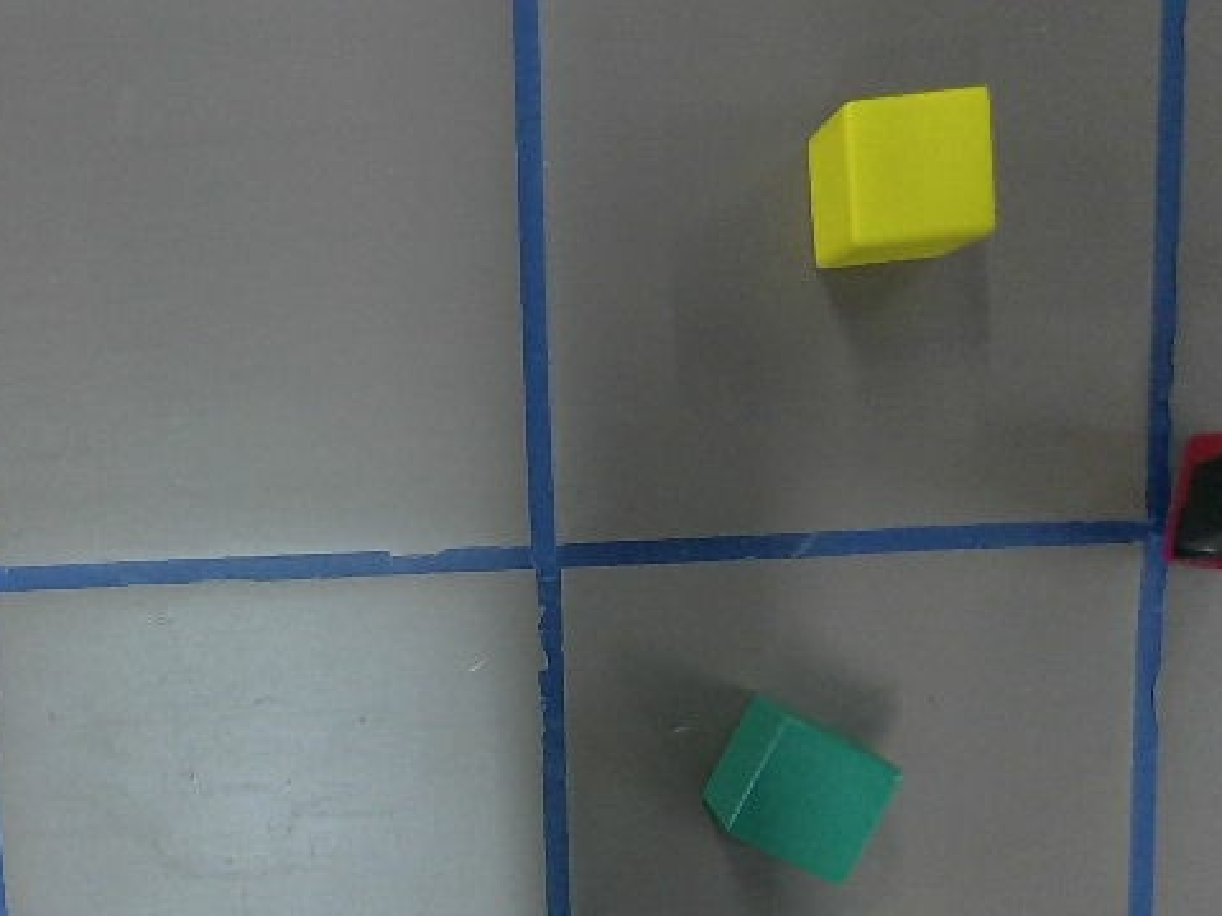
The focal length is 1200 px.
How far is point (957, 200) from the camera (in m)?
0.411
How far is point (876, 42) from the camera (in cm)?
44.7
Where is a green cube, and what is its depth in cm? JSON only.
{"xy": [797, 789], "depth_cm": 44.0}
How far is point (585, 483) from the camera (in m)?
0.479
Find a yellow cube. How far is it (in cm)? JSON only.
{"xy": [904, 187], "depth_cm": 41.1}
